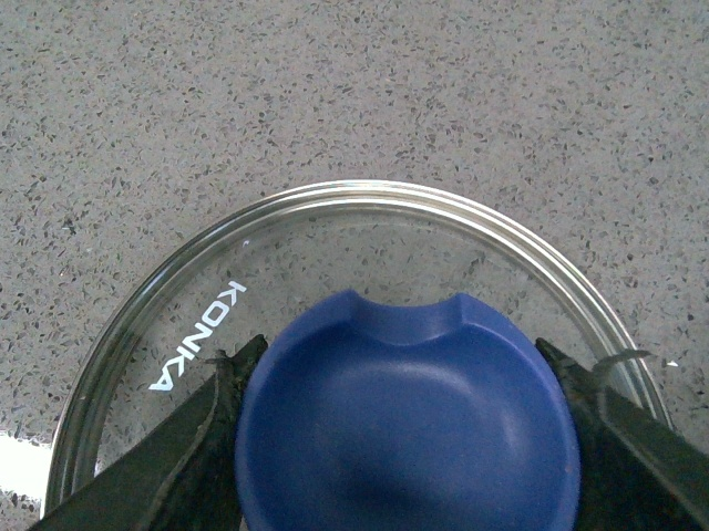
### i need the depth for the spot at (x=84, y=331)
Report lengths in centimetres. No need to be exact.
about 14 cm

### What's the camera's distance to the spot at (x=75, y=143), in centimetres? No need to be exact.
about 17 cm

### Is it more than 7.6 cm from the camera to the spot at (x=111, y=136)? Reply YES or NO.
YES

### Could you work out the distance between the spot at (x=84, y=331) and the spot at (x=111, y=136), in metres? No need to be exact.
about 0.08 m

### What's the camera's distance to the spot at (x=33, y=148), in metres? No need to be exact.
about 0.17 m

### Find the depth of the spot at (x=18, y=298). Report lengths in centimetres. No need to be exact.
about 15 cm

